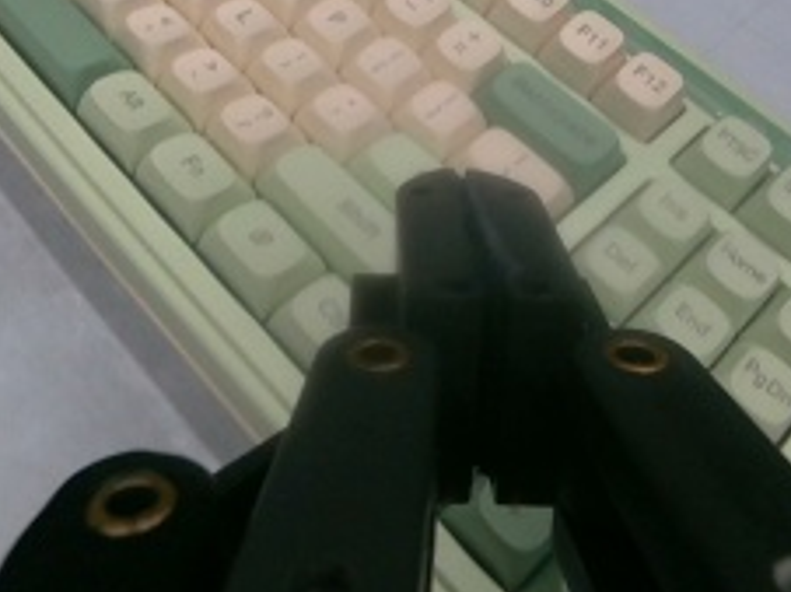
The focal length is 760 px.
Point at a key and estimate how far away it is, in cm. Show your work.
Pixel: (358, 204)
Edges: (309, 238), (361, 186)
Span in pixels = sqrt((361 - 309)^2 + (238 - 186)^2) = 74 px
Physical span: about 1.6 cm
Depth = focal length * physical span / span in pixels = 760 * 1.6 / 74 = 16.4 cm
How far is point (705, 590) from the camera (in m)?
0.050
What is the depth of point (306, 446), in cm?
6.1
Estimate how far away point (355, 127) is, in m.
0.176
